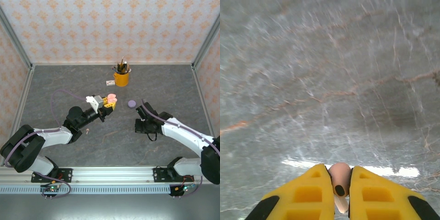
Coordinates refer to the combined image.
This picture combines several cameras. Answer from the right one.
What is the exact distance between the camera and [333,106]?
0.152 m

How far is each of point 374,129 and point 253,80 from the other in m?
0.119

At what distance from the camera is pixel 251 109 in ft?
0.582

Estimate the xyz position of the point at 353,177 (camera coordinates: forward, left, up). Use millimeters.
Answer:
(77, -10, -29)

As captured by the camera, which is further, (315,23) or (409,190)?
(315,23)

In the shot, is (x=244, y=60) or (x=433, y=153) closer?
(x=433, y=153)

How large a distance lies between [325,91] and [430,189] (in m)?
0.117

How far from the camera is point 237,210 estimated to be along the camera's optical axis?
0.661 feet

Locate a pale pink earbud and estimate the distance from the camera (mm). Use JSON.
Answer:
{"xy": [340, 180], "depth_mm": 83}

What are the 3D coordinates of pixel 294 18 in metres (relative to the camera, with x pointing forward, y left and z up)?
(0.152, 0.030, 0.077)

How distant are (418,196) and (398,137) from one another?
8.1cm

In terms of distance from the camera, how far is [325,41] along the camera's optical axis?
147 millimetres

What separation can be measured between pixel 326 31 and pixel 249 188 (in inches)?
6.79

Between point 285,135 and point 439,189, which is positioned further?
point 285,135

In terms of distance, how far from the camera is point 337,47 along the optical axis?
144mm

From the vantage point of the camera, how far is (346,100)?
14.8cm

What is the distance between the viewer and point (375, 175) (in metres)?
0.078

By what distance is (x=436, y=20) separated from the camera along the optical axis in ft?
0.395
